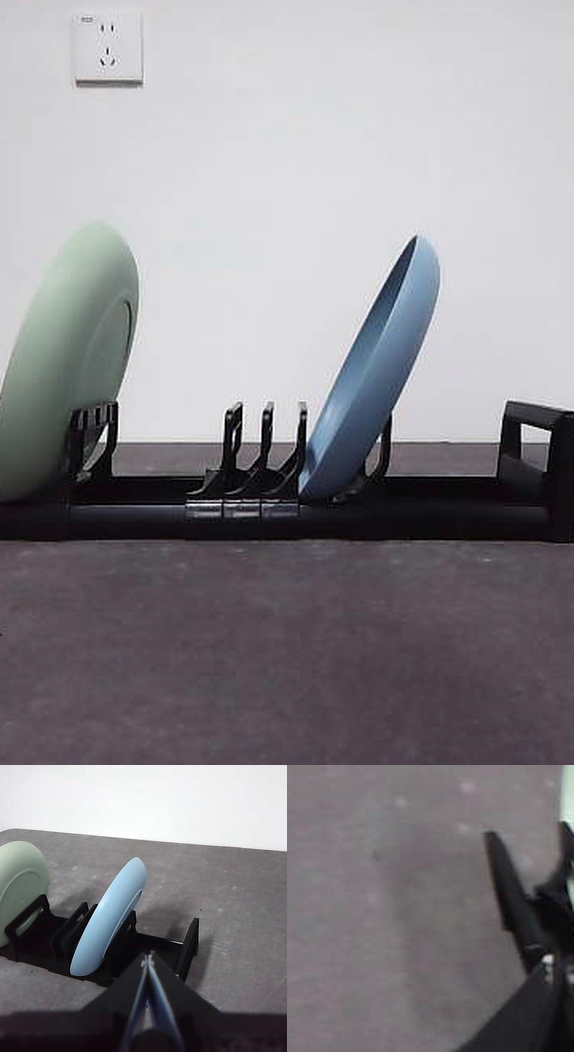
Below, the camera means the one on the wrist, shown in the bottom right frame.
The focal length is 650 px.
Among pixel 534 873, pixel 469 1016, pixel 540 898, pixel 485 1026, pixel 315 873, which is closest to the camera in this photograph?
pixel 485 1026

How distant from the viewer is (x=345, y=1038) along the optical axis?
1.406 ft

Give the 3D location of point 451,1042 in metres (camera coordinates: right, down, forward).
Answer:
(0.014, 0.080, 0.406)

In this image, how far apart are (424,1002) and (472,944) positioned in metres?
0.06

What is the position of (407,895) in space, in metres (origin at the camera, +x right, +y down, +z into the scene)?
(-0.017, -0.010, 0.522)

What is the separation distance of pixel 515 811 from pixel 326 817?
179 mm

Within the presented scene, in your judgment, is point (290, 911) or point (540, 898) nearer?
point (540, 898)

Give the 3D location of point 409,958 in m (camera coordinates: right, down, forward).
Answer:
(-0.014, 0.035, 0.469)

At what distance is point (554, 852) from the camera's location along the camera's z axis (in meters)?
0.53

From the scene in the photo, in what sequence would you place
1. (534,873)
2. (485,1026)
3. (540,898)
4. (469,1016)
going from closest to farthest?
(485,1026), (469,1016), (540,898), (534,873)

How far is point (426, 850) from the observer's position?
0.56 metres

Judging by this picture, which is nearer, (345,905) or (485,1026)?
(485,1026)

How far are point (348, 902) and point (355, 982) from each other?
0.09 meters

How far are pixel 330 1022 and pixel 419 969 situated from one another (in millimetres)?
64

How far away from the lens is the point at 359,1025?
43.3 centimetres

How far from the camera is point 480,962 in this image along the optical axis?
0.45 m

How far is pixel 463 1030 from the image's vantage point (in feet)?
1.35

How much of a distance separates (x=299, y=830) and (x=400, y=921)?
0.585ft

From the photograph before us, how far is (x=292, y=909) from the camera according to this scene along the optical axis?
539 millimetres

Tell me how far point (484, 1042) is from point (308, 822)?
562mm

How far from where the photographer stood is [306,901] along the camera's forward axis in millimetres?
543

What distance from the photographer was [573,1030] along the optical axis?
0.333ft
